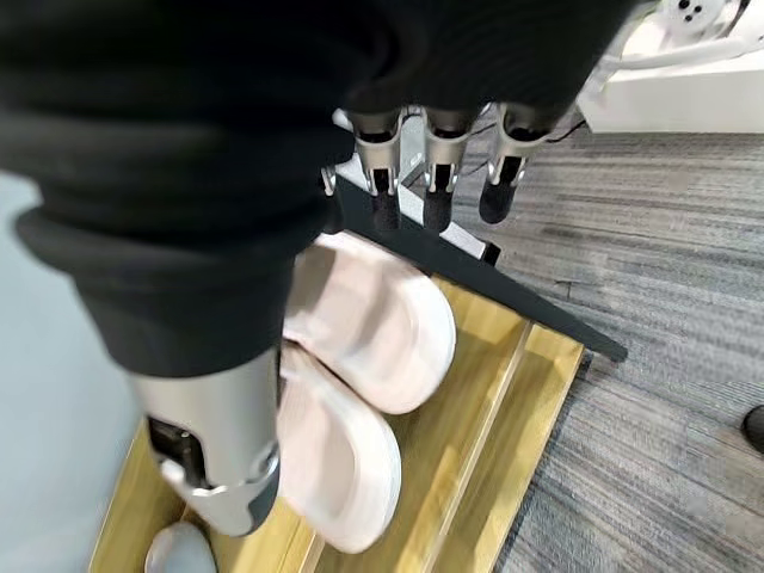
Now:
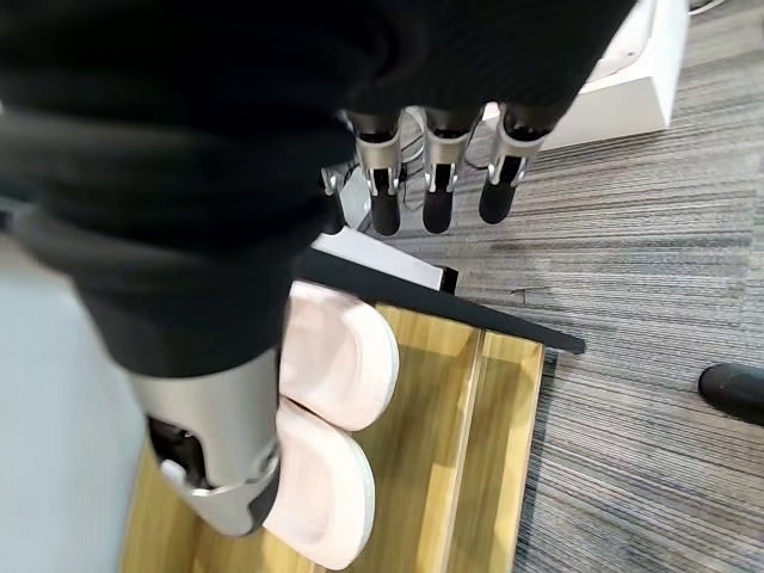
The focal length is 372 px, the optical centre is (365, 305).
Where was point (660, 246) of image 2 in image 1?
[739, 264]
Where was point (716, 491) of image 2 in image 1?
[731, 530]
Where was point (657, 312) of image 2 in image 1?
[717, 335]
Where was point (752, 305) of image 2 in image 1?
out of view
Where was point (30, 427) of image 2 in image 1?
[44, 337]
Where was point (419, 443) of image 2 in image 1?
[437, 424]
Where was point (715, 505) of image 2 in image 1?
[726, 544]
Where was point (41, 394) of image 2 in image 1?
[58, 305]
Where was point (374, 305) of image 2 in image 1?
[430, 277]
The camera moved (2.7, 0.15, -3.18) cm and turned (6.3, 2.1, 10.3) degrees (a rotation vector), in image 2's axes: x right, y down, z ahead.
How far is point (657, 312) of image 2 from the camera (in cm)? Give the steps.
Match in image 1: (717, 335)
Lens distortion: small
Without the rotation = (717, 335) rotated by (-6.3, -2.1, -10.3) degrees = (697, 314)
Disparity in x = 697 - 657 = 40 px
Pixels from centre = 697 - 365 = 332 px
Depth = (focal length * move right - pixels from centre * move ahead) / disparity = (372 * 2.7 - 332 * (-3.18)) / 40 = (1004.4 - (-1055.76)) / 40 = 2060.16 / 40 = 51.5 cm
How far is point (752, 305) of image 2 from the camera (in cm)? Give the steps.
Match in image 1: out of view, so can't triangulate
Estimated depth: about 44.9 cm
